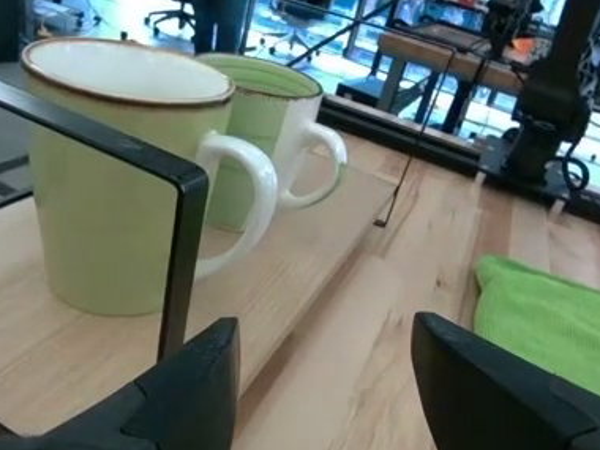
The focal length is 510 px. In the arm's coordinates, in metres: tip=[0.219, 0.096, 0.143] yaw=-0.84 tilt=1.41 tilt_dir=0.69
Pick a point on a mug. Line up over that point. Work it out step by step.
Mug: at (105, 272)
Spot straight below the gripper: below the picture
Error right in the picture ≈ -0.078 m
Error up in the picture ≈ 0.125 m
Picture right, in the arm's axes = (cos(yaw), sin(yaw)) = (cos(-0.84), sin(-0.84)) = (0.667, -0.745)
Picture up, in the arm's axes = (-sin(yaw), cos(yaw)) = (0.745, 0.667)
Move = error right * picture right + error up * picture up = -0.078 * (0.667, -0.745) + 0.125 * (0.745, 0.667) = (0.041, 0.141) m
Goal = tip + move = (0.219, 0.096) + (0.041, 0.141) = (0.260, 0.237) m
Length of the move = sqrt(0.041^2 + 0.141^2) = 0.147 m
Lined up already (within 0.02 m)? 0.147 >= 0.02, so no
